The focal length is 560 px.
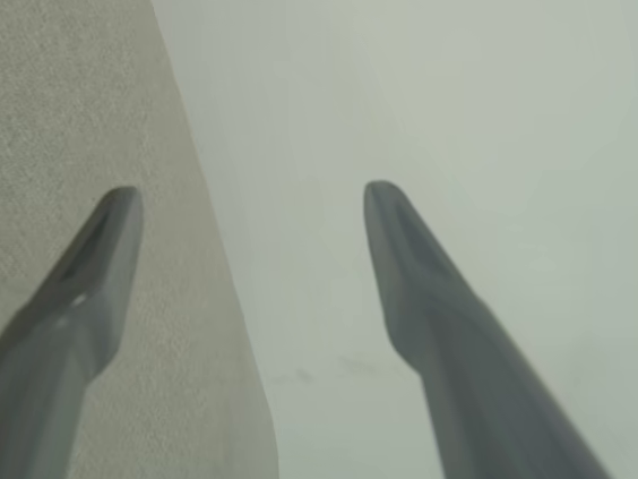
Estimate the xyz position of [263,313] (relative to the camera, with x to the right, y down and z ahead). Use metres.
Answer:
(-0.093, 0.117, 0.925)

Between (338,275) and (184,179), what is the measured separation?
507mm

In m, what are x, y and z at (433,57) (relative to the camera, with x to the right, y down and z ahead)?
(0.130, -0.207, 0.618)

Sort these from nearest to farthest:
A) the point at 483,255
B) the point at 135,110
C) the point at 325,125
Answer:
the point at 135,110
the point at 325,125
the point at 483,255

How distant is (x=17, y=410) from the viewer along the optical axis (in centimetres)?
6.5

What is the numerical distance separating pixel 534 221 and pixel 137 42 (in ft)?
2.032

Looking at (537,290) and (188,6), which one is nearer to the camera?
(188,6)

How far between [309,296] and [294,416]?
33.8cm

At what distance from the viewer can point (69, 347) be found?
0.074 m

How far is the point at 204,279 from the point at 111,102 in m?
0.174

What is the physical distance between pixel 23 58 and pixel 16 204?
0.189 ft

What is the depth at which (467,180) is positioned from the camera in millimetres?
730

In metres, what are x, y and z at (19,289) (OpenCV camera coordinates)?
(-0.109, 0.018, 0.198)

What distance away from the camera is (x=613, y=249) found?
0.798 m

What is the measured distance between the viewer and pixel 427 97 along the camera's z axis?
0.652m

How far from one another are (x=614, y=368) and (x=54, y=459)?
105.1cm

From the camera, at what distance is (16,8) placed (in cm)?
19.6

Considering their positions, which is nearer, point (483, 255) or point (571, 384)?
point (483, 255)

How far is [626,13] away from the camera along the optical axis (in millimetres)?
578

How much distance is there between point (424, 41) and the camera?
1.985 feet

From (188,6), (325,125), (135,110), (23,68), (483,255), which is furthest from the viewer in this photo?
(483,255)

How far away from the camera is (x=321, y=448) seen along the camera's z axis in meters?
1.190

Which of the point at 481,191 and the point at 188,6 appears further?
the point at 481,191
